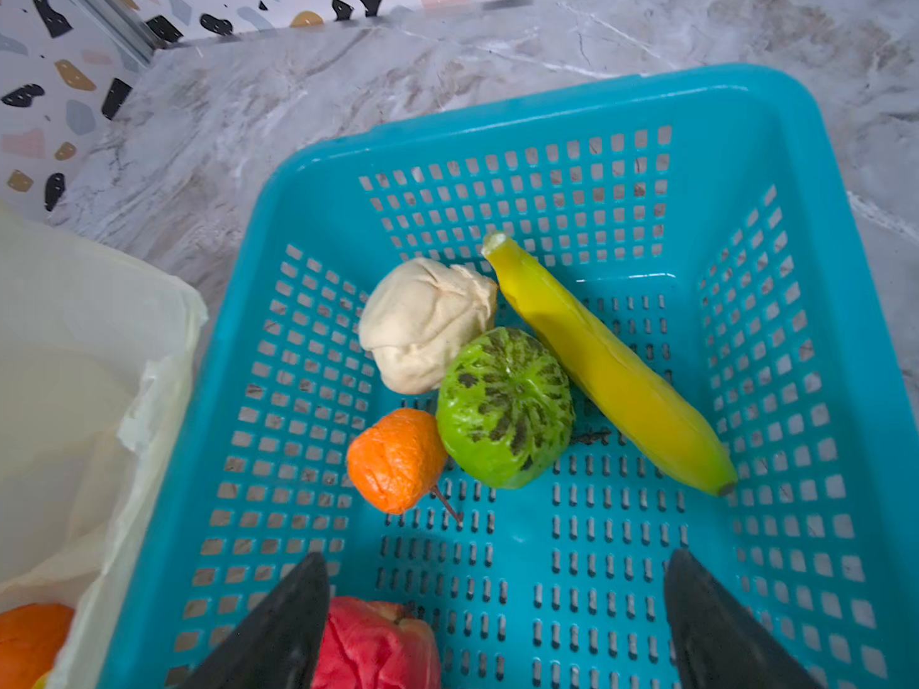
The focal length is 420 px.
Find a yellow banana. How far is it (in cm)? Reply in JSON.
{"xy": [609, 362], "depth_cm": 22.0}
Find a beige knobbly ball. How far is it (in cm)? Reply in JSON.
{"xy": [425, 323], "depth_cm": 22.4}
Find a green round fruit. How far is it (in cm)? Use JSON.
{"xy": [504, 408], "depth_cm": 18.6}
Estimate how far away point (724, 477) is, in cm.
17.5
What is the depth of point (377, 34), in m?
0.449
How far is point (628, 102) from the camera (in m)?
0.187
